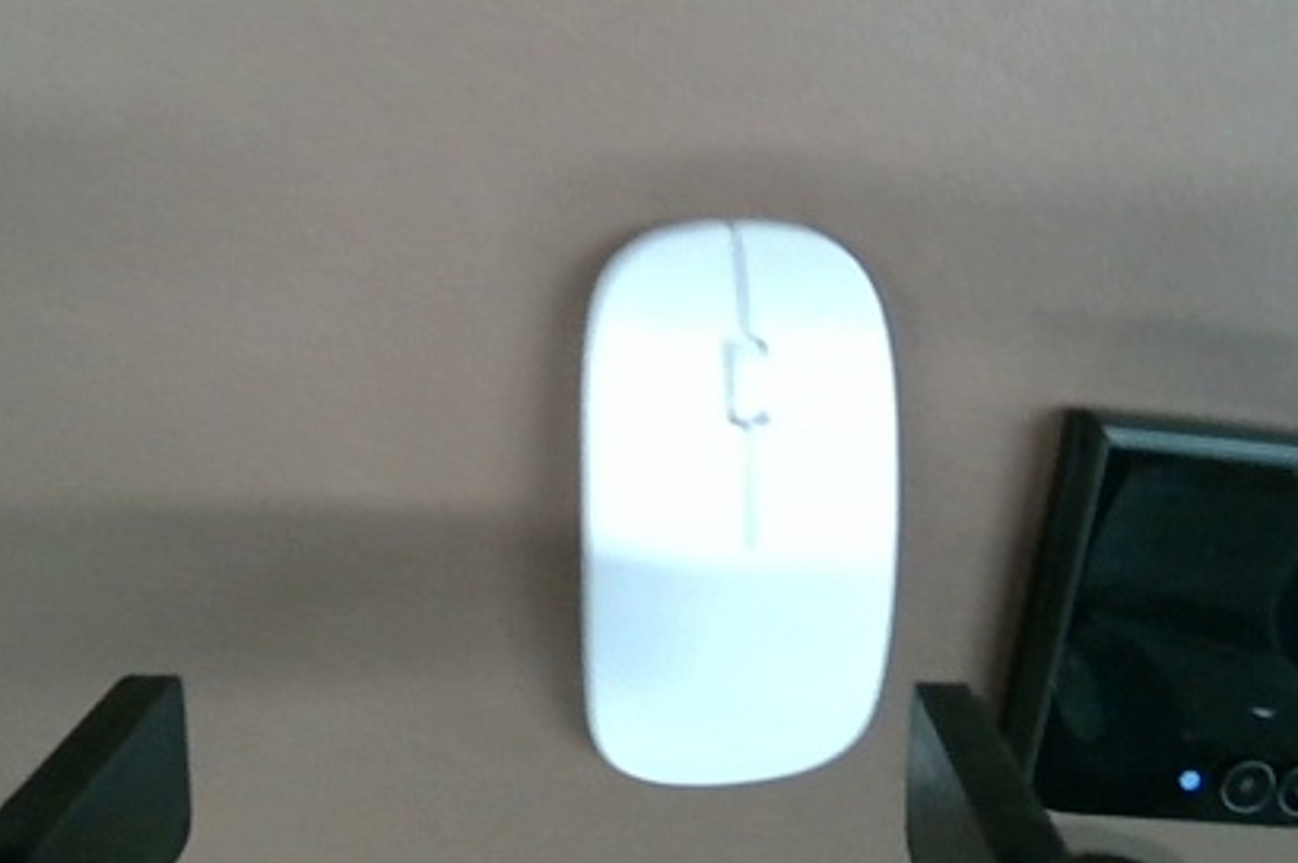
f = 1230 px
A vertical line starts at the photo's centre and slides sideways. To reach a side edge without ever crossing the phone, which way should it slide, left or right?
left

Which side of the phone, right or left as the camera sees it, would you poke so that it slides farther from the mouse?
left

